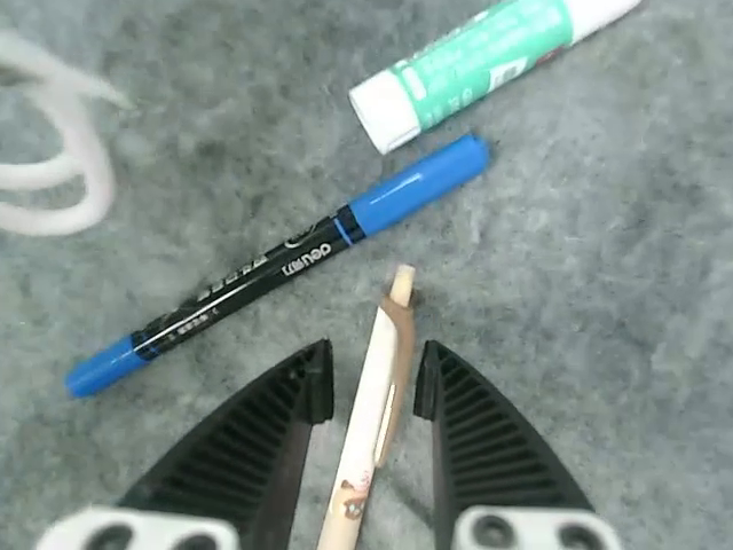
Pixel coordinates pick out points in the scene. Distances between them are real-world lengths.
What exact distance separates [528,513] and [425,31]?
13.0 cm

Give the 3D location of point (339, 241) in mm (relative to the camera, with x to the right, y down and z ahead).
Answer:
(-11, -10, 144)

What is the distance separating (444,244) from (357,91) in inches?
1.97

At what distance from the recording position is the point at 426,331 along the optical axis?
15.6cm

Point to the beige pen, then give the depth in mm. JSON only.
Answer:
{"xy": [369, 418], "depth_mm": 148}

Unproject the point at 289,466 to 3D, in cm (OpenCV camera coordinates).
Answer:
(-1.7, 3.7, 10.0)

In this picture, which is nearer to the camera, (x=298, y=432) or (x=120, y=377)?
(x=298, y=432)

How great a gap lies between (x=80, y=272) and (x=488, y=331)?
0.408 feet

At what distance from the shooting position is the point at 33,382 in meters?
0.159

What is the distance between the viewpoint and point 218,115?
15.3cm

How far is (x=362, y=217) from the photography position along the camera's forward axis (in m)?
0.142

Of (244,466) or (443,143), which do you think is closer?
(244,466)

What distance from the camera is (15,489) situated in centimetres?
16.1

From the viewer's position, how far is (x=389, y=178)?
0.144 metres

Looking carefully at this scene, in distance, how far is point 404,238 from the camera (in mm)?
154

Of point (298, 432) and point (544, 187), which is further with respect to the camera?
point (544, 187)

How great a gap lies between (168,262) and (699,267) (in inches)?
6.21

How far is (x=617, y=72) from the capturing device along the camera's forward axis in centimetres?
15.0
